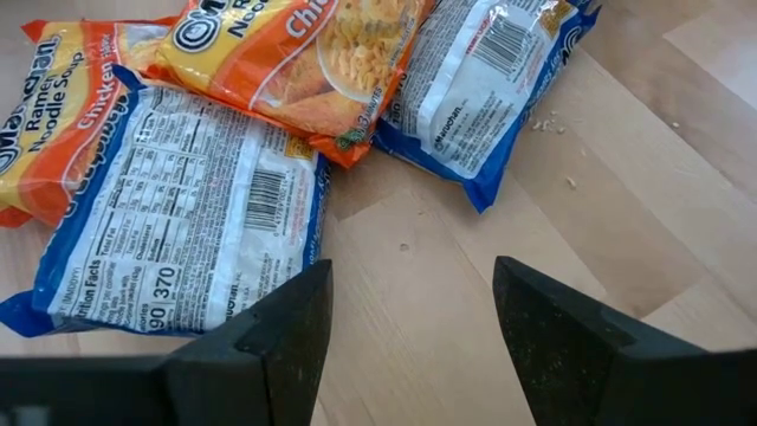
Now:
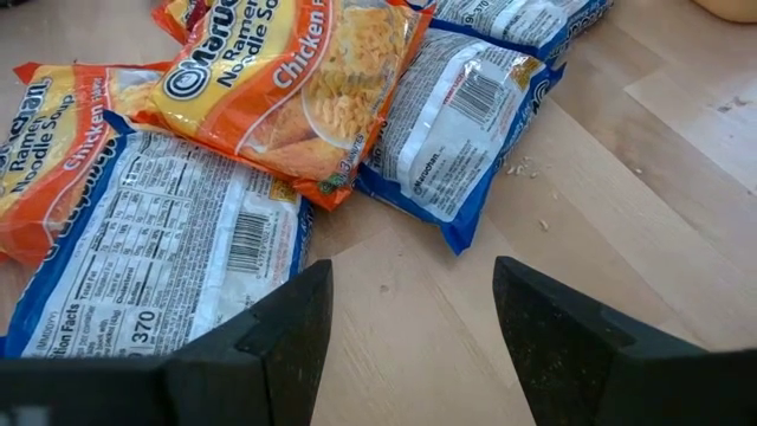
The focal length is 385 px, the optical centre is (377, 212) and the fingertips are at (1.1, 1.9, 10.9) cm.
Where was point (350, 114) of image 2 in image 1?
[367, 65]
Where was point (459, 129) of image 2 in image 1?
[483, 80]
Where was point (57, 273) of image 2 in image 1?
[77, 230]
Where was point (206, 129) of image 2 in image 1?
[218, 83]
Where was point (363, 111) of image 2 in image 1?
[381, 63]
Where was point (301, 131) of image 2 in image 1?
[316, 85]
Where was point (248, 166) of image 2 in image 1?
[263, 122]
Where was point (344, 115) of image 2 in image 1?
[361, 66]
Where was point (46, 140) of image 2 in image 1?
[59, 99]
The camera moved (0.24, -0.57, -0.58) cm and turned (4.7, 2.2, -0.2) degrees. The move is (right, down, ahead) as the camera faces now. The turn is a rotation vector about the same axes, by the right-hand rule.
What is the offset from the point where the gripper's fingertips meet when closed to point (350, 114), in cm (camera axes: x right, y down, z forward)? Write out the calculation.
Match in image 1: (367, 65)
Lens distortion: small
Corrected for the turn = (367, 65) rotated by (-4.7, -2.2, 0.2) degrees = (353, 100)
Parallax in y = 100 - 114 = -14 px
Pixels from centre = 100 - 212 = -112 px
Depth = (focal length * move down - pixels from centre * move ahead) / parallax = (385 * (-0.57) - (-112) * (-0.58)) / (-14) = (-219.45 - 64.96) / (-14) = -284.41 / (-14) = 20.3 cm
Right of the camera = (x - centre x) * depth / focal length = (350 - 377) * 20.3 / 385 = -1.4 cm
Down from the camera = (y - centre y) * depth / focal length = (114 - 212) * 20.3 / 385 = -5.2 cm
From the fingertips = (right, down, depth) - fingertips = (-1.4, -5.2, 20.3) - (1.1, 1.9, 10.9) = (-2.5, -7.1, 9.4) cm
If I closed now, would that point be between the fingertips? no
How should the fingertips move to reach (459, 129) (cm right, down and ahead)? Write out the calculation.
Match in image 1: (483, 80)
Lens distortion: small
Corrected for the turn = (483, 80) rotated by (-4.7, -2.2, 0.2) degrees = (465, 116)
Parallax in y = 116 - 129 = -13 px
Pixels from centre = 116 - 212 = -96 px
Depth = (focal length * move down - pixels from centre * move ahead) / parallax = (385 * (-0.57) - (-96) * (-0.58)) / (-13) = (-219.45 - 55.68) / (-13) = -275.13 / (-13) = 21.2 cm
Right of the camera = (x - centre x) * depth / focal length = (459 - 377) * 21.2 / 385 = 4.5 cm
Down from the camera = (y - centre y) * depth / focal length = (129 - 212) * 21.2 / 385 = -4.6 cm
From the fingertips = (right, down, depth) - fingertips = (4.5, -4.6, 21.2) - (1.1, 1.9, 10.9) = (3.4, -6.5, 10.3) cm
If I closed now, would that point be between the fingertips? no
